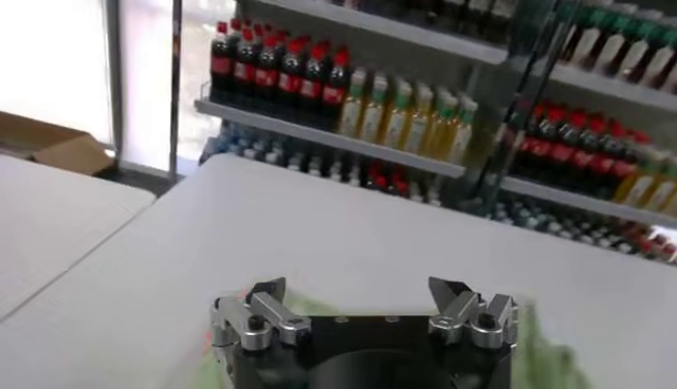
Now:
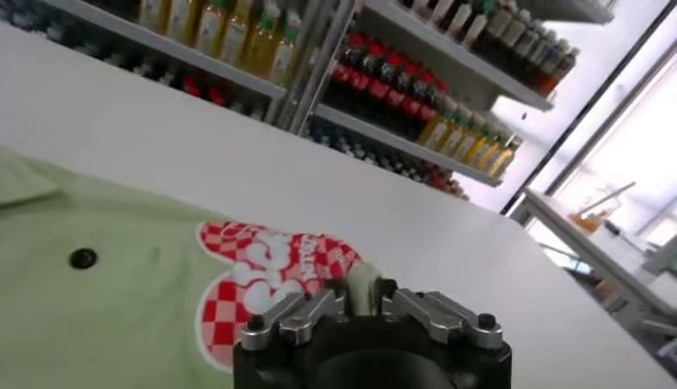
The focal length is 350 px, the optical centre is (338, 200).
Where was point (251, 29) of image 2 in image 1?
[430, 120]
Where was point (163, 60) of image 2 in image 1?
[348, 155]
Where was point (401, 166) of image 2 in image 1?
[589, 226]
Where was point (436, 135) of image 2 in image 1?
[637, 191]
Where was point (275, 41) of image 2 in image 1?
[453, 126]
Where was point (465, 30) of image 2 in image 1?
[665, 73]
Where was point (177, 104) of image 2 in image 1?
[431, 219]
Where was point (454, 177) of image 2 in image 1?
[654, 228]
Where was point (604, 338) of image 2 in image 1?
out of view
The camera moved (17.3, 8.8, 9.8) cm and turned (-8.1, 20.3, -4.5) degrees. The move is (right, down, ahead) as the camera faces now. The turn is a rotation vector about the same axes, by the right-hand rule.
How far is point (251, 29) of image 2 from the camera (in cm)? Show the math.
Match in image 1: (430, 120)
Lens distortion: small
Without the rotation = (430, 120) rotated by (8.1, -20.3, 4.5) degrees = (313, 72)
Parallax in x = 313 - 251 = 62 px
Pixels from centre = 313 - 338 = -25 px
Depth = (focal length * move right - pixels from centre * move ahead) / parallax = (350 * 17.3 - (-25) * 9.8) / 62 = (6055 - (-245)) / 62 = 6300 / 62 = 101.6 cm
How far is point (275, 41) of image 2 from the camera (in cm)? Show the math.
Match in image 1: (453, 126)
Lens distortion: small
Without the rotation = (453, 126) rotated by (8.1, -20.3, 4.5) degrees = (334, 82)
Parallax in x = 334 - 275 = 59 px
Pixels from centre = 334 - 338 = -4 px
Depth = (focal length * move right - pixels from centre * move ahead) / parallax = (350 * 17.3 - (-4) * 9.8) / 59 = (6055 - (-39.2)) / 59 = 6094.2 / 59 = 103.3 cm
